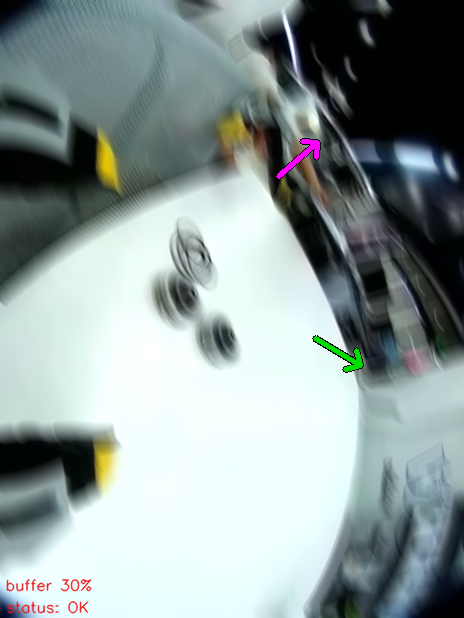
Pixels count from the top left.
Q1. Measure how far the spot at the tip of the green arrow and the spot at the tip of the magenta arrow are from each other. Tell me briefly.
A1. About 193.4 inches, straight-line.

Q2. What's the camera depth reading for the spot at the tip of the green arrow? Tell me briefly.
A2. Approximately 88.4 inches.

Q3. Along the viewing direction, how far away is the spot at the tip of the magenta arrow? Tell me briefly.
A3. Somewhere near 159.6 inches.

